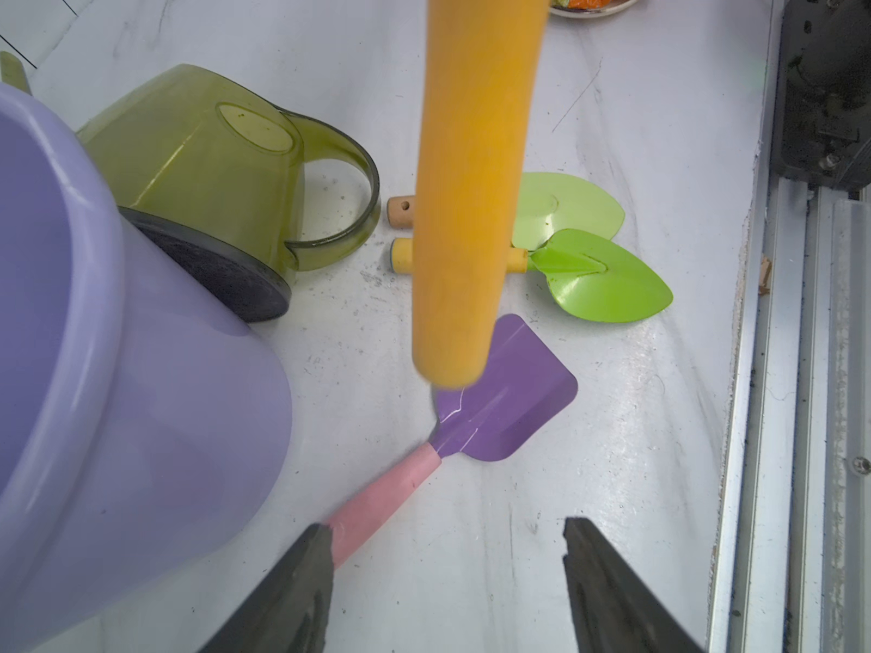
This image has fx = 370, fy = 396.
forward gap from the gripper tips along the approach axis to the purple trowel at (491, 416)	13 cm.
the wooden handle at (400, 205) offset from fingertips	Left by 2 cm / up by 4 cm / forward by 23 cm.
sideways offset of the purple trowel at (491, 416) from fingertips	Right by 4 cm.
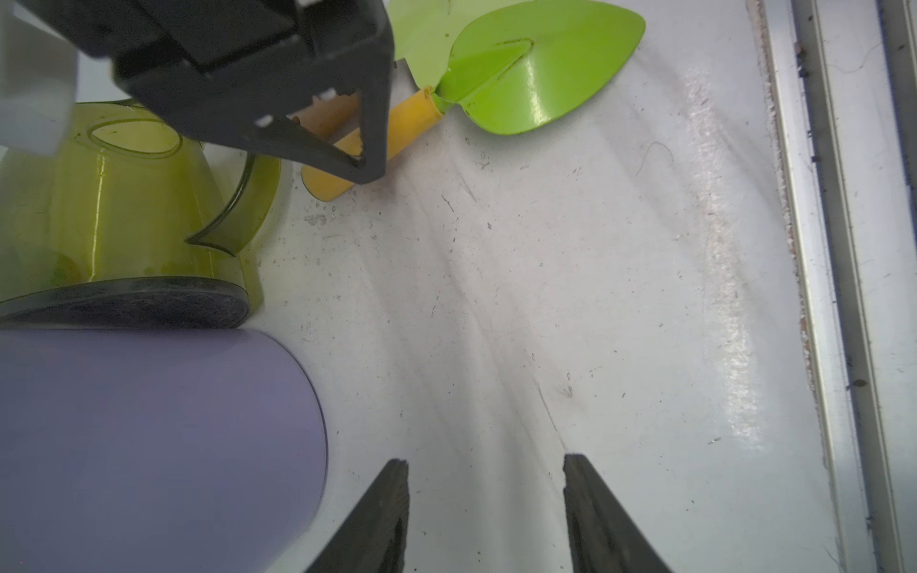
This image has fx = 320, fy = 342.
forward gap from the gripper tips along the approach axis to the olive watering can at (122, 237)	10 cm.
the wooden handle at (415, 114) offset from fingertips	Left by 3 cm / up by 9 cm / forward by 13 cm.
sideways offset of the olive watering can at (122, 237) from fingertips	Left by 18 cm.
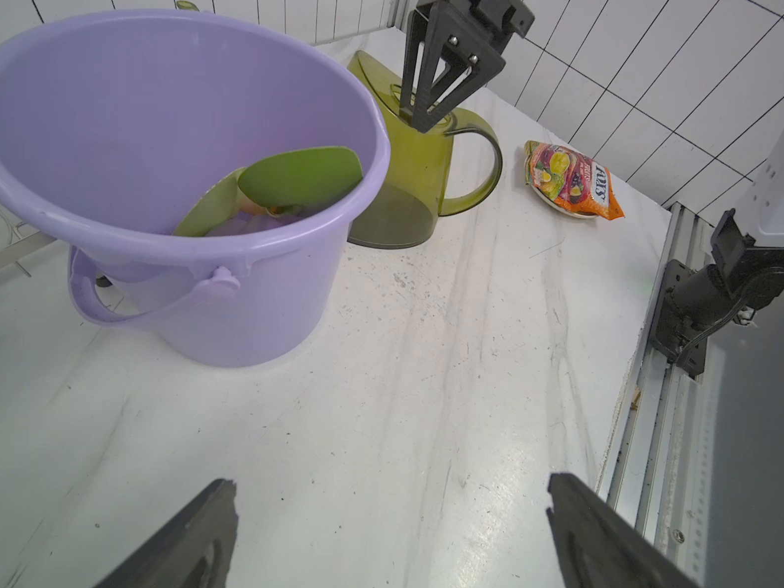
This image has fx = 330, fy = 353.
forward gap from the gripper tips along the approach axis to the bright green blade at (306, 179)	15 cm.
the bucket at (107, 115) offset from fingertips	Left by 17 cm / up by 9 cm / forward by 18 cm.
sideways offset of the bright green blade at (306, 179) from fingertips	Left by 4 cm.
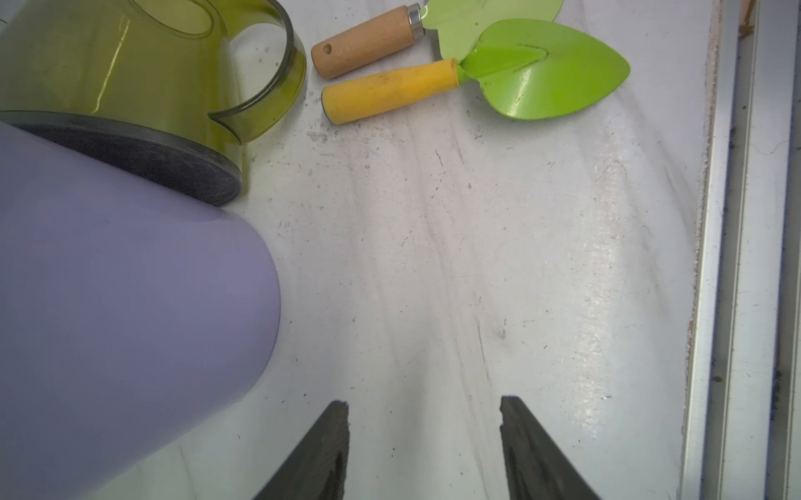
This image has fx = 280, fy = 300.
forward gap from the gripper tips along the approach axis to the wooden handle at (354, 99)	16 cm.
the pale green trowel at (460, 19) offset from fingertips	Right by 3 cm / up by 13 cm / forward by 18 cm.
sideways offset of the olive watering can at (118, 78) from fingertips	Left by 16 cm.
